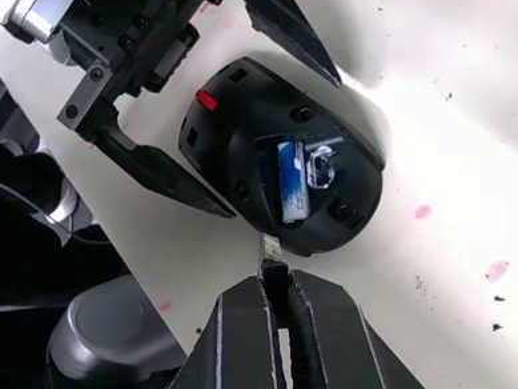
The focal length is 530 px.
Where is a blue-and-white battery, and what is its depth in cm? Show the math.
Pixel: (290, 152)
Opposite edges: (291, 141), (296, 219)
Span in pixels = sqrt((296 - 291)^2 + (219 - 141)^2) = 78 px
Physical span ≈ 3.3 cm
Distance from the camera = focal length * physical span / span in pixels = 530 * 3.3 / 78 = 22.4 cm
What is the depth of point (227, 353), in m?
0.07
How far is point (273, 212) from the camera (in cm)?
22.7
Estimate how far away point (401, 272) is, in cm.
21.1
